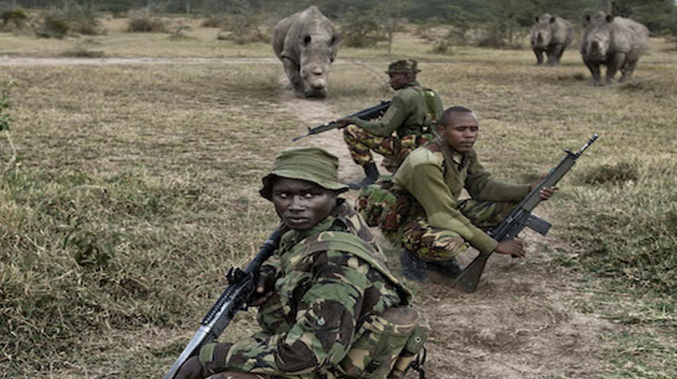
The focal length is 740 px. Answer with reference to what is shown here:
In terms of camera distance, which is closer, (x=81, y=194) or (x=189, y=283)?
(x=189, y=283)

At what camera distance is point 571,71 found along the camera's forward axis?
1886 centimetres

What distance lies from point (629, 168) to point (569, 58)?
1875 centimetres

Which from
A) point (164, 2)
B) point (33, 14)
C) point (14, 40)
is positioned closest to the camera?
point (14, 40)

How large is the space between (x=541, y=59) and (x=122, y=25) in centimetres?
1846

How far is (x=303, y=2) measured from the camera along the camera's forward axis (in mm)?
37731

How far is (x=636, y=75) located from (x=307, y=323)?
17.7 m

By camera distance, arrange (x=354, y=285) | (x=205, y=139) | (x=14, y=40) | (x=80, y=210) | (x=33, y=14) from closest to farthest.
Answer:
(x=354, y=285)
(x=80, y=210)
(x=205, y=139)
(x=14, y=40)
(x=33, y=14)

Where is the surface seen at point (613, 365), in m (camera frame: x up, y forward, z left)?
(-0.83, 3.44, -1.30)

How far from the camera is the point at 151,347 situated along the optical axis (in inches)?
139

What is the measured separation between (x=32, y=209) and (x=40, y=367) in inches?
67.7

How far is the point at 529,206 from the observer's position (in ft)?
14.6

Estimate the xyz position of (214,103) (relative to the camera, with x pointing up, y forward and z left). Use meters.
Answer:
(1.34, 11.67, 1.93)

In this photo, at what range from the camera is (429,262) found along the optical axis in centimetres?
486

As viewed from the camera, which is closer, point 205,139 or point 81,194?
point 81,194

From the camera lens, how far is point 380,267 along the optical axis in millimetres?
2479

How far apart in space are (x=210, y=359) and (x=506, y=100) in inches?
434

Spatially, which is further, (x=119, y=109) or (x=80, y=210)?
(x=119, y=109)

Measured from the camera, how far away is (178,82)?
45.2 ft

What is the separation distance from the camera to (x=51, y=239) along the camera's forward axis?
4268mm

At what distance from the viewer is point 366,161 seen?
23.0 ft

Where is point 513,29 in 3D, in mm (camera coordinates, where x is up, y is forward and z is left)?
(6094, 28365, -6664)

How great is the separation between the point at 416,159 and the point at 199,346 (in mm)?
2149
